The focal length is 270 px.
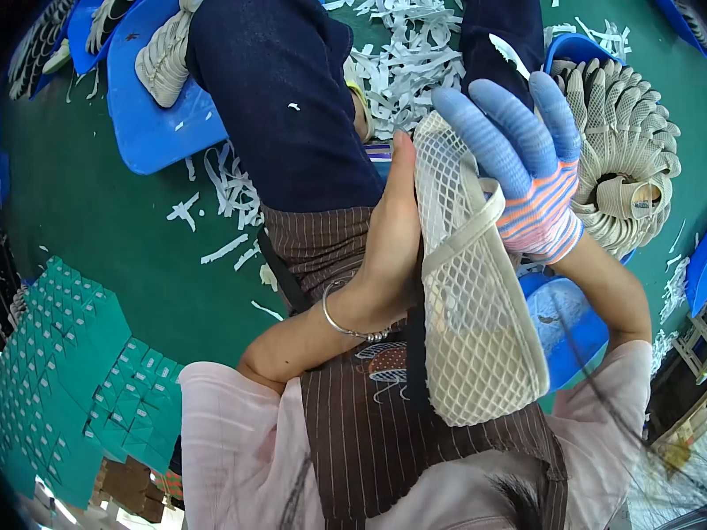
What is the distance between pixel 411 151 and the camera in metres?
0.161

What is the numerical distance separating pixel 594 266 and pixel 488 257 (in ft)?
0.548

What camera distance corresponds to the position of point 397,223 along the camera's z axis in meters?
0.150

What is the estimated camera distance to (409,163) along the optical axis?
0.523 feet

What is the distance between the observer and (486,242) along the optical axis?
0.394 ft

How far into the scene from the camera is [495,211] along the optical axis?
0.118m

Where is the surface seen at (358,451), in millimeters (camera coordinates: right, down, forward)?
(1, 130, 157)

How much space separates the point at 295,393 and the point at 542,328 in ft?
3.431

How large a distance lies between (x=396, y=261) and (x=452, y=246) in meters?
0.035

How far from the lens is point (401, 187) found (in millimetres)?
155

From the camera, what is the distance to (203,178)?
681 mm

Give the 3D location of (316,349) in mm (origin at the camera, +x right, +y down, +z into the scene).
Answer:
(-34, 76, 236)

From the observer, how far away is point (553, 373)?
3.395ft

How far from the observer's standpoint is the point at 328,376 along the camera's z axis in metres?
0.224

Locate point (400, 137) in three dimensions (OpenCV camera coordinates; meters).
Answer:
(0.030, -0.085, 0.164)
